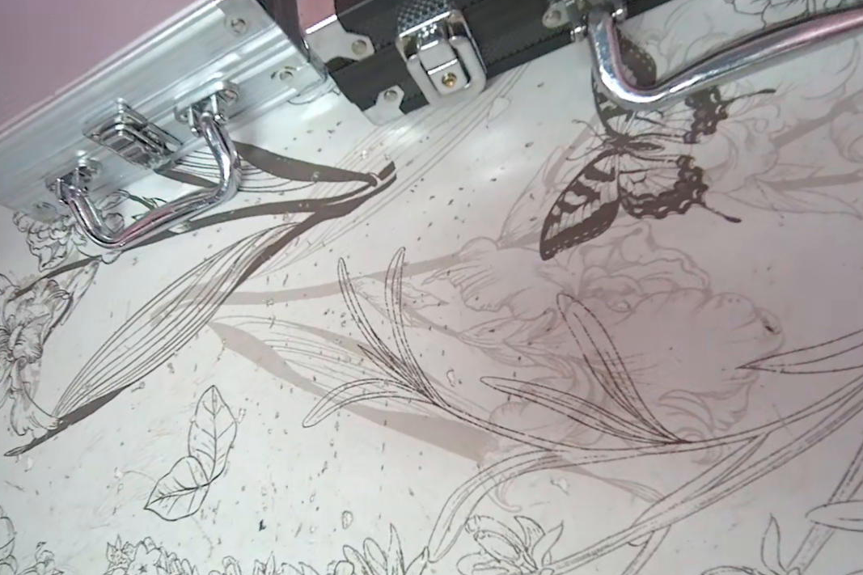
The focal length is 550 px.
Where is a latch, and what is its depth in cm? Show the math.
Position in the image: (436, 45)
Opposite edges: (410, 73), (476, 45)
Span in the image = sqrt((476 - 410)^2 + (73 - 45)^2) = 72 px
Actual span: about 2.7 cm
Depth = focal length * actual span / span in the image = 550 * 2.7 / 72 = 20.6 cm
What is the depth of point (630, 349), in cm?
19.3
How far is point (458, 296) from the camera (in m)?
0.224
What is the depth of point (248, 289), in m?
0.270
